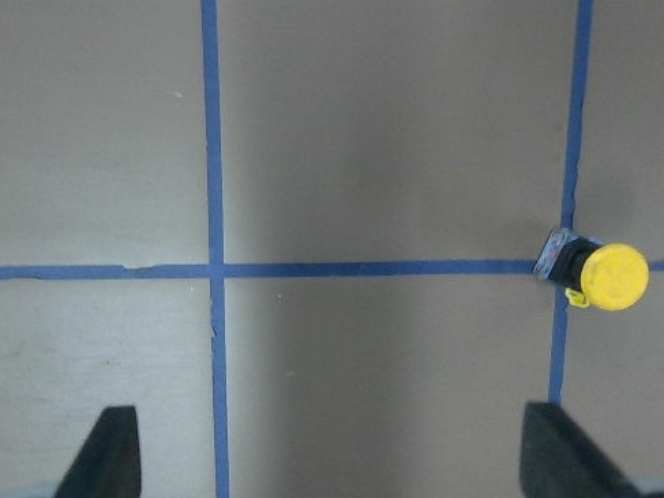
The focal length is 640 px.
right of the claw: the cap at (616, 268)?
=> Yep
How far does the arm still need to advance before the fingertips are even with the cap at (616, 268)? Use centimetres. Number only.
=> 20.8
